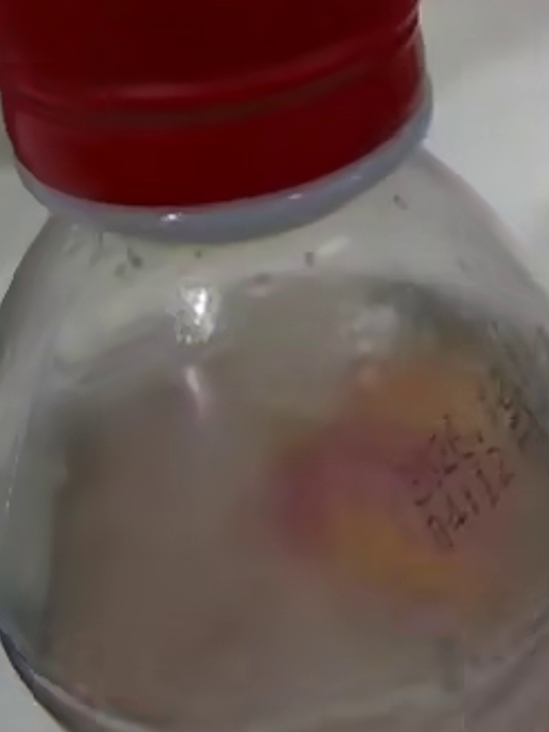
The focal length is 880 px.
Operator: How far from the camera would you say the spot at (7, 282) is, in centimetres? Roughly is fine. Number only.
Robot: 36
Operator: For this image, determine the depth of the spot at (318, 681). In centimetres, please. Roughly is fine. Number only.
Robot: 8
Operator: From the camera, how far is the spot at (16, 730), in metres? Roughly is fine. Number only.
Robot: 0.23
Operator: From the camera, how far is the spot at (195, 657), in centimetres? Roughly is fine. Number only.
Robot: 8
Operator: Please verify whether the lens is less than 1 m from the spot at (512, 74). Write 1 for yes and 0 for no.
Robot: 1
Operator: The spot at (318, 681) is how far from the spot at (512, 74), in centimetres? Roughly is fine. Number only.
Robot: 41
